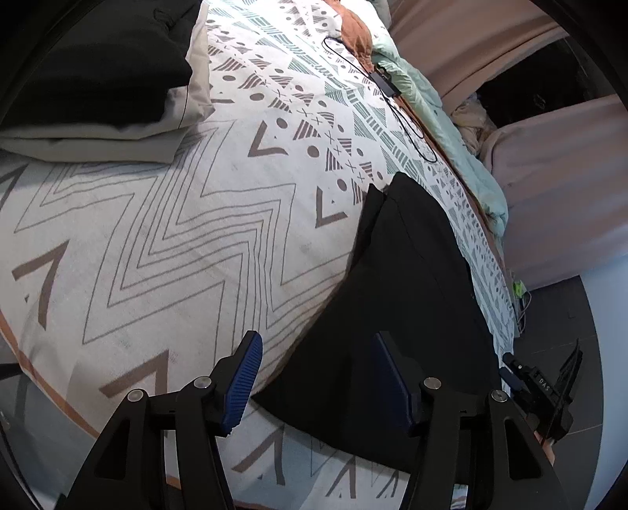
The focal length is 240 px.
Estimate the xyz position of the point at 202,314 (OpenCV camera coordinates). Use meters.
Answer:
(-0.060, 0.022, 0.118)

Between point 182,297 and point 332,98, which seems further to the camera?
point 332,98

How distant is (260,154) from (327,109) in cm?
18.3

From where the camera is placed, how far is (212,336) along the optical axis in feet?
0.39

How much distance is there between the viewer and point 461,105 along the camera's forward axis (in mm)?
994

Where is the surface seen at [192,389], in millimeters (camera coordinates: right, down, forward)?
(-42, 40, 69)

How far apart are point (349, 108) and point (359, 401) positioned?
16.75 inches

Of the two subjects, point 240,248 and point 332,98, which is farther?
point 332,98

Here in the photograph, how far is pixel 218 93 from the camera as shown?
17.0cm

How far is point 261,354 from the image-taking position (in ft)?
0.38

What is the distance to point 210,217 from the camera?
0.14 meters

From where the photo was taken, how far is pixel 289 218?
0.591ft

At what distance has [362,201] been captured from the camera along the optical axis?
0.837 ft

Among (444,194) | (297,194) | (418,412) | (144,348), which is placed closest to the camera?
(418,412)

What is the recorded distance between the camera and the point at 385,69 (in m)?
0.66

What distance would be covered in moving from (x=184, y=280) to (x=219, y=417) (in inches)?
3.11

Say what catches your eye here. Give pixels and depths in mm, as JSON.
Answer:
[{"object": "white bedspread", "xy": [176, 235], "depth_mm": 120}, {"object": "patterned bedspread", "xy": [156, 235], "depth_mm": 112}]

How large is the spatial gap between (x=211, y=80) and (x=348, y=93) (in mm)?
299
